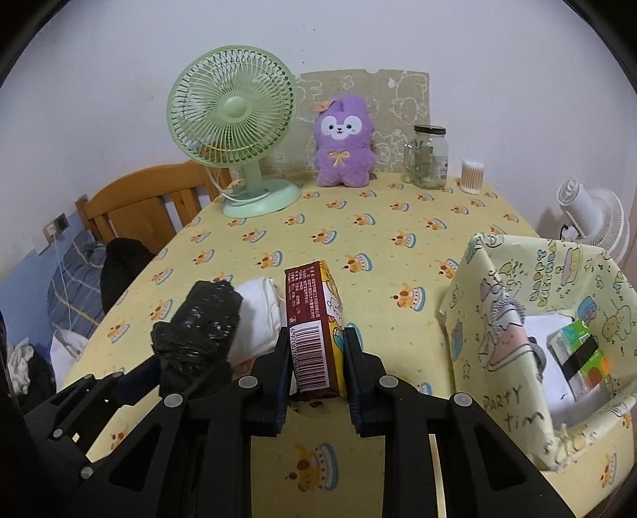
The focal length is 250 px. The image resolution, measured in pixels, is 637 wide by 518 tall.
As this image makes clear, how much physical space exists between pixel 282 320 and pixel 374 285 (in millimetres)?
123

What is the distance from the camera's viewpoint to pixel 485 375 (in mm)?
106

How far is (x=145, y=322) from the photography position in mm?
257

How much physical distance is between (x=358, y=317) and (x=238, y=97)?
1.130 ft

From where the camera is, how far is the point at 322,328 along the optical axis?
100mm

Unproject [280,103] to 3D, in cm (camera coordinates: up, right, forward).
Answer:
(27.8, -5.9, 33.0)

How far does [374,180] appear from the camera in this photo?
0.543 m

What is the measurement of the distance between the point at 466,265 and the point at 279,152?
0.584 meters

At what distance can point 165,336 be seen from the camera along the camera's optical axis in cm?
12.5

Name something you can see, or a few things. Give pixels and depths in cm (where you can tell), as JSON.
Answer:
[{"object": "black roll", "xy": [203, 323], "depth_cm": 13.6}, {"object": "green fan", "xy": [235, 136], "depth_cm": 32.5}, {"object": "glass jar", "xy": [430, 157]}, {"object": "purple plush", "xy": [344, 144], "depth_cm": 46.6}, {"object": "green pack", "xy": [577, 355]}, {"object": "swab pot", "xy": [472, 175], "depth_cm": 43.4}]

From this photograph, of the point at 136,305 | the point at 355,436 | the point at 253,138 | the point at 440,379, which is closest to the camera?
the point at 355,436

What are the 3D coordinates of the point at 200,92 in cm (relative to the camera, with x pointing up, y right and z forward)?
(27.4, -17.6, 26.6)

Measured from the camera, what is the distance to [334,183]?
522 millimetres

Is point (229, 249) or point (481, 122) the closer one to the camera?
point (229, 249)

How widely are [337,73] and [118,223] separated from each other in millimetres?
1028

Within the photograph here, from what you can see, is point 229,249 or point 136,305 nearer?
point 136,305

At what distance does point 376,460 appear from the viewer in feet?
0.424

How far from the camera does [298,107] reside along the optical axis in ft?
1.679
